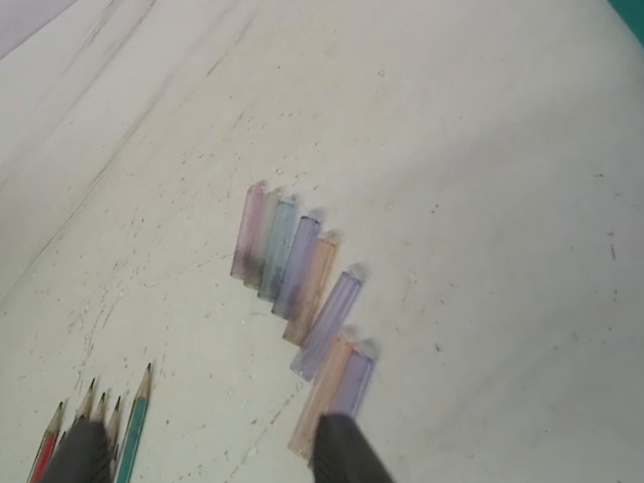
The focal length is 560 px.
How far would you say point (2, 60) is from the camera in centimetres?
54.8

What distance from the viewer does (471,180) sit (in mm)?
262

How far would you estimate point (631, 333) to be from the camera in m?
0.221

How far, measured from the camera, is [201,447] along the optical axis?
28.3cm

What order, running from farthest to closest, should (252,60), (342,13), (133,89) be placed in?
(133,89) → (252,60) → (342,13)

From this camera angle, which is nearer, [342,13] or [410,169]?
[410,169]

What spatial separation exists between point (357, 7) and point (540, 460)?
0.732ft

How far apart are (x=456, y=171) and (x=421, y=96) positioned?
0.143 feet

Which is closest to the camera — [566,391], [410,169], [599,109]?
[566,391]

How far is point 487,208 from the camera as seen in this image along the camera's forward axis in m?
0.255

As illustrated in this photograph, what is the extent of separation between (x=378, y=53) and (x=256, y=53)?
88 mm

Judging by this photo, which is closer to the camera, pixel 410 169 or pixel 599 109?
pixel 599 109

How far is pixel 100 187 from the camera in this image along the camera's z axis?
0.388 m

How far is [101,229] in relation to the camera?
1.213 feet

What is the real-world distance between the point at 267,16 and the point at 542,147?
0.632ft

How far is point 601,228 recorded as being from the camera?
9.24 inches

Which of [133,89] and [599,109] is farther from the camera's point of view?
[133,89]

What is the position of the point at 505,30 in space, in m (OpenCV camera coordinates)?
(0.085, -0.094, 0.276)

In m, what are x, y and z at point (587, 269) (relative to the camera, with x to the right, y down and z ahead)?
(0.092, 0.006, 0.233)

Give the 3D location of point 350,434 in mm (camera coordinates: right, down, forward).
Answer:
(3, 27, 97)

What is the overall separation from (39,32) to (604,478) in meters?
0.561

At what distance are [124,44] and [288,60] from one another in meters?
0.179

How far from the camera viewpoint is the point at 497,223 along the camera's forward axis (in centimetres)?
25.2
